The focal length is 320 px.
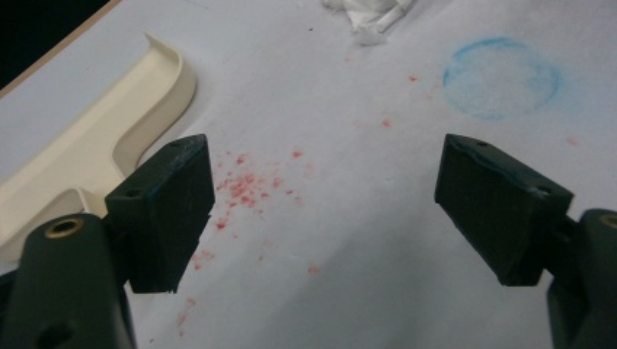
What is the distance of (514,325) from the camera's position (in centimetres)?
9.8

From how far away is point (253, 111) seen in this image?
0.609 ft

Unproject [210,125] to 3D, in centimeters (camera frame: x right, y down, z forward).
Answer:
(-6.0, -3.0, 19.2)

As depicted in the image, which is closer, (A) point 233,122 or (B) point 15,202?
(A) point 233,122

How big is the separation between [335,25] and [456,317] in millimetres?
174

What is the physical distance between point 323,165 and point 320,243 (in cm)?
3.8

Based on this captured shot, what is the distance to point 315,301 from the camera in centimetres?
12.1

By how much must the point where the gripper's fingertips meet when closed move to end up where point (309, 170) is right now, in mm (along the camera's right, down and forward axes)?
(-4, 3, 44)

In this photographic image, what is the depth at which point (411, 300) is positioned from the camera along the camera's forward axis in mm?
111

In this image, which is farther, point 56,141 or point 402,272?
point 56,141

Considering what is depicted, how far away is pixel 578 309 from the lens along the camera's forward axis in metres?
0.060

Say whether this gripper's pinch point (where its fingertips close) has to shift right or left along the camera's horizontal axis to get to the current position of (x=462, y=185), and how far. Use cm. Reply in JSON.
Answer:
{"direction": "right", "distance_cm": 3.9}

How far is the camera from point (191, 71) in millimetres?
211

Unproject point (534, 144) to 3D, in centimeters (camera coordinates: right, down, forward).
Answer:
(8.8, -1.2, 12.2)

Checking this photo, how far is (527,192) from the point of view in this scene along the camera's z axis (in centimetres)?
6.9

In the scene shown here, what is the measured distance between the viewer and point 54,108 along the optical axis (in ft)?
0.905

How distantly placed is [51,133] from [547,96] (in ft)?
1.097

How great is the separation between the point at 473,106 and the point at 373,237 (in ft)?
0.242

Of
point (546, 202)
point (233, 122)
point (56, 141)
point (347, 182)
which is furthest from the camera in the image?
point (56, 141)

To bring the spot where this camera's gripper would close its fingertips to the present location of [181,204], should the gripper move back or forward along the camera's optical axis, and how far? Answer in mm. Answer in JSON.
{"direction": "back", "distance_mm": 22}

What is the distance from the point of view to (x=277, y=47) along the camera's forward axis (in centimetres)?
20.9

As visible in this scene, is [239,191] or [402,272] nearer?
[402,272]

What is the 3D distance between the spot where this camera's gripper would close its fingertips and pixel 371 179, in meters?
0.039

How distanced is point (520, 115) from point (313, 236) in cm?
9.9

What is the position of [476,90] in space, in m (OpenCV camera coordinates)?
(0.076, -0.038, 0.142)

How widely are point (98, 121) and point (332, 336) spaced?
0.231 metres

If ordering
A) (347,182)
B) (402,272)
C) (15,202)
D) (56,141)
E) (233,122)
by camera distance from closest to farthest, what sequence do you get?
(402,272) < (347,182) < (233,122) < (15,202) < (56,141)
